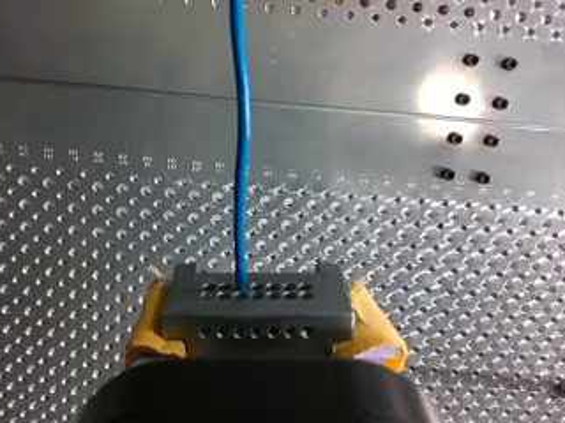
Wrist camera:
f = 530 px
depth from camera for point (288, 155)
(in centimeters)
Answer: The camera is 43.8cm from point (288, 155).
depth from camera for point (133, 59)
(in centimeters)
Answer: The camera is 40.8cm from point (133, 59).
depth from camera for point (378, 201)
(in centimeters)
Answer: The camera is 45.4cm from point (378, 201).
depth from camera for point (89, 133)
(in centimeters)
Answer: The camera is 42.1cm from point (89, 133).
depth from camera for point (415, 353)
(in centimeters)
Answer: The camera is 49.8cm from point (415, 353).
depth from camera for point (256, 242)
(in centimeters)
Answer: The camera is 45.7cm from point (256, 242).
